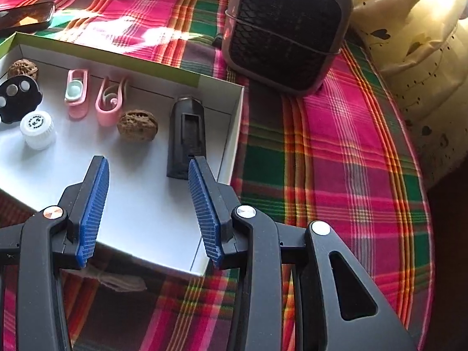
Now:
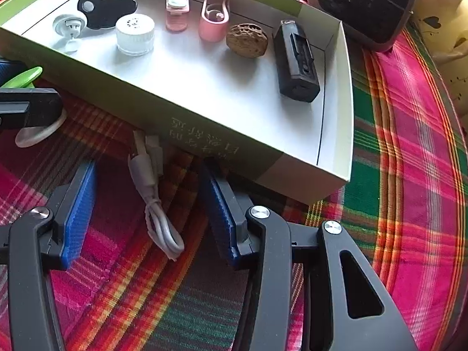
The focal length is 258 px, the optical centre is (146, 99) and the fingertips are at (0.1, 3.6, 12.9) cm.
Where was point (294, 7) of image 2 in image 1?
[192, 80]
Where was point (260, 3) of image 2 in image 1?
[159, 78]
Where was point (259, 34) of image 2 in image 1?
[145, 123]
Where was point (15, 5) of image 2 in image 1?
out of view
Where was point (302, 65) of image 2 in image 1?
[188, 149]
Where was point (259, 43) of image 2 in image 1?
[145, 132]
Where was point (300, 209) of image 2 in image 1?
[180, 283]
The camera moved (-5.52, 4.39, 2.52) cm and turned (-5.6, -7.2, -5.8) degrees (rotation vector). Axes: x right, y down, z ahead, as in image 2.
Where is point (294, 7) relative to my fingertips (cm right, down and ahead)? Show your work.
Same point in image 1: (192, 80)
Lens distortion: too large to triangulate
Estimated depth ≈ 17.6 cm
Right of the camera ≈ 12.2 cm
Down from the camera ≈ -7.5 cm
Offset = (right, down, depth) − fingertips = (12.2, -7.5, 17.6) − (0.1, 3.6, 12.9) = (12.1, -11.1, 4.7) cm
If I closed now, would that point be between the fingertips? no
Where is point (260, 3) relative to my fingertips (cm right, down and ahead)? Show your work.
Same point in image 1: (159, 78)
Lens distortion: too large to triangulate
Estimated depth ≈ 19.2 cm
Right of the camera ≈ 9.6 cm
Down from the camera ≈ -8.1 cm
Offset = (right, down, depth) − fingertips = (9.6, -8.1, 19.2) − (0.1, 3.6, 12.9) = (9.5, -11.7, 6.3) cm
If I closed now, would that point be between the fingertips? no
